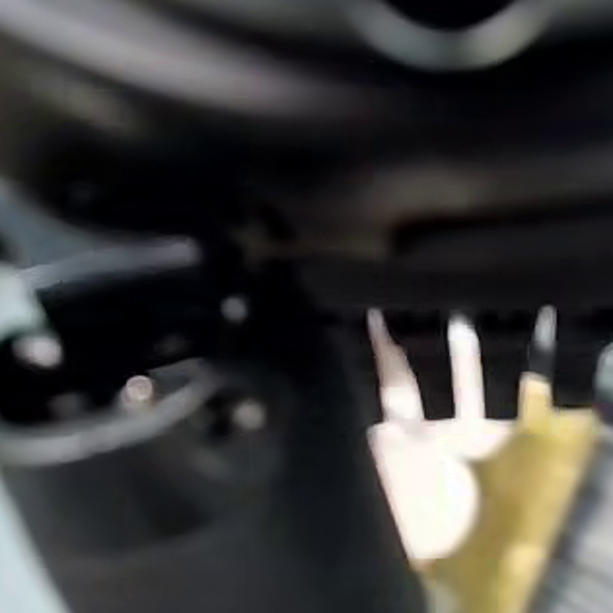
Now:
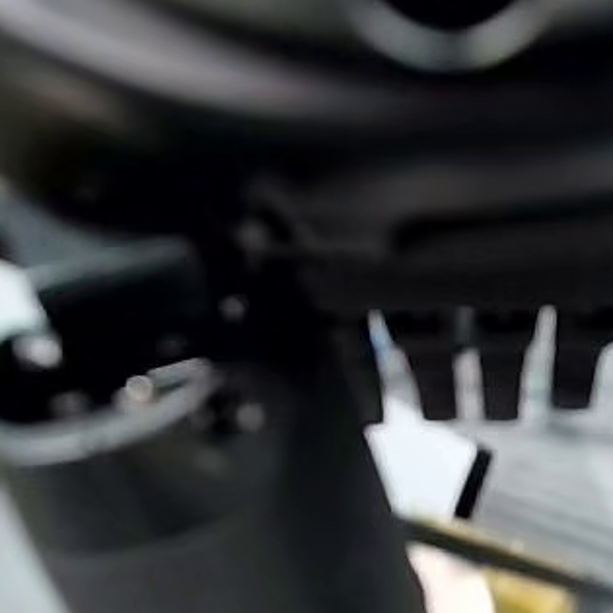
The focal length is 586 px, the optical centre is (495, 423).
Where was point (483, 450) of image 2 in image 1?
hidden
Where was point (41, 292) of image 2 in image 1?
on the gripper
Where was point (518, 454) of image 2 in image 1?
hidden
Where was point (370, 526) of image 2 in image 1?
on the gripper
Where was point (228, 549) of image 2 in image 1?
on the gripper
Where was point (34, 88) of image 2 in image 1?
on the gripper
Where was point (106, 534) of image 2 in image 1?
on the gripper
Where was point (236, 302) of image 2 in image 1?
on the gripper
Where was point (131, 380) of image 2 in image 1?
on the gripper
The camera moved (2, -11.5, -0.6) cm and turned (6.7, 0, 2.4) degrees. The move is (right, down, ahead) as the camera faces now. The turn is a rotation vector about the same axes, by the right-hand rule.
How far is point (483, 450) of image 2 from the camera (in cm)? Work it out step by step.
In image 1: hidden, so can't triangulate
Depth by eye ≈ 90.5 cm
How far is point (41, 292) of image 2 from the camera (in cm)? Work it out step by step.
In image 1: it moves with the camera, so can't triangulate
Depth by eye ≈ 6.3 cm
